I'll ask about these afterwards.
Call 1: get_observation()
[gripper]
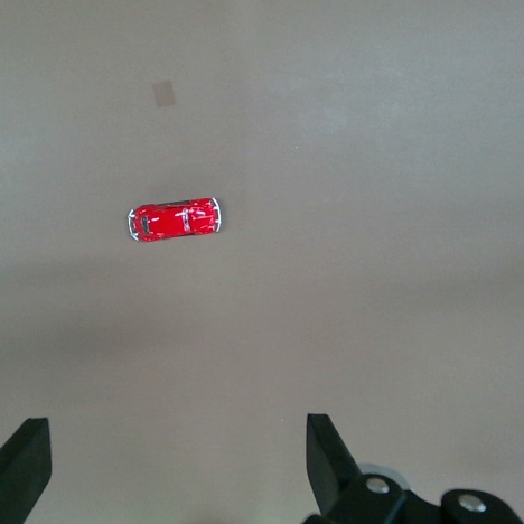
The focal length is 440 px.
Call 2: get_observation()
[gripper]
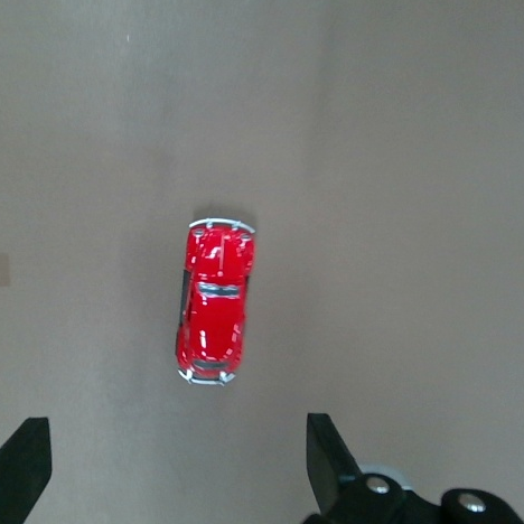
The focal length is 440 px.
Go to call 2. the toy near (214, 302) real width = 4 centimetres.
